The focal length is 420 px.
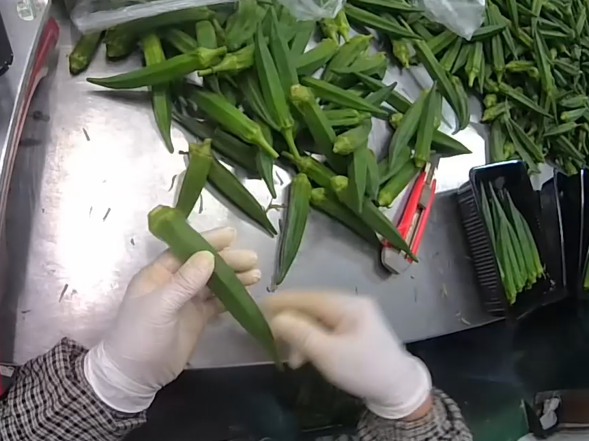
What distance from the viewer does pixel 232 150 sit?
1.239ft

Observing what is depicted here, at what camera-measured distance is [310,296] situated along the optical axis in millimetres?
304

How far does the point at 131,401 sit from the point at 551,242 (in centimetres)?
61.2

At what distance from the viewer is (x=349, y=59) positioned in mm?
477

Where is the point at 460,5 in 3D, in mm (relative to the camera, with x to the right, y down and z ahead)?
(251, -294, 510)

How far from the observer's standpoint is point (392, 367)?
0.285 metres

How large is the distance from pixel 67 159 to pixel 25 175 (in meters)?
0.041

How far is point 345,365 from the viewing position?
283mm

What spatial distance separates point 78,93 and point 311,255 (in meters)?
0.276

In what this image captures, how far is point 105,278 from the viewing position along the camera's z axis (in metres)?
0.318

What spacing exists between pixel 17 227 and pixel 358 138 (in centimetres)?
32.6

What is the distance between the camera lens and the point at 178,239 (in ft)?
0.928

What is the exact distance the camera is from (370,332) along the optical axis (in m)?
0.284

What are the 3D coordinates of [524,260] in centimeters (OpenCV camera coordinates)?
(31.7, 6.2, 51.1)

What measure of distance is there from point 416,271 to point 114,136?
1.145ft

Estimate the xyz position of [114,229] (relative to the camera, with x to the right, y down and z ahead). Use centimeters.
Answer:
(-15.0, 1.0, 32.8)

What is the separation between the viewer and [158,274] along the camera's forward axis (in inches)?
11.34
